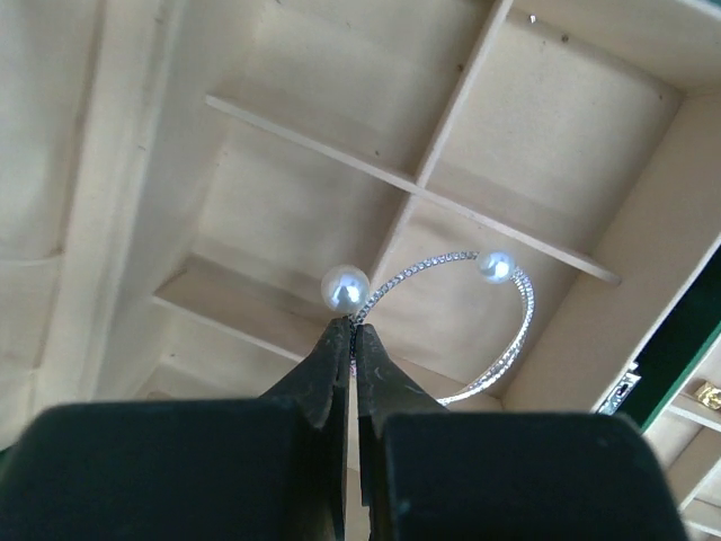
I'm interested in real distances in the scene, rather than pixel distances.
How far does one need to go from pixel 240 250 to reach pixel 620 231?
15.7 centimetres

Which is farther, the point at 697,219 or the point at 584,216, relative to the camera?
the point at 584,216

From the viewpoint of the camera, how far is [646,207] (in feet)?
0.524

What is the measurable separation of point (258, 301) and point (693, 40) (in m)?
0.178

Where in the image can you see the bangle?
[495, 268]

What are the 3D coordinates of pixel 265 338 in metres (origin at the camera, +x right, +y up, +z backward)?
(-0.039, -0.026, -0.178)

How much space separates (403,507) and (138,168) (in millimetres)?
137

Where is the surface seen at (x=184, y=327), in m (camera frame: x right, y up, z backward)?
(-0.086, -0.026, -0.211)

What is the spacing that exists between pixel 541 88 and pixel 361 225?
0.287 ft

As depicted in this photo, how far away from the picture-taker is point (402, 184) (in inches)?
5.94

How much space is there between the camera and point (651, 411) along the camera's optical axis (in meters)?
0.185

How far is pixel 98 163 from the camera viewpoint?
13.5 cm

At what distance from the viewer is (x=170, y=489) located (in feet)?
0.096

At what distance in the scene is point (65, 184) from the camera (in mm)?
134

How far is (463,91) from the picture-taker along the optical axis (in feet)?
0.461

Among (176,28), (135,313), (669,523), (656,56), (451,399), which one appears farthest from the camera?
(451,399)

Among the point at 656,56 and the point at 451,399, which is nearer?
the point at 656,56

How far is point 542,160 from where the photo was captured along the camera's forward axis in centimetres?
17.3
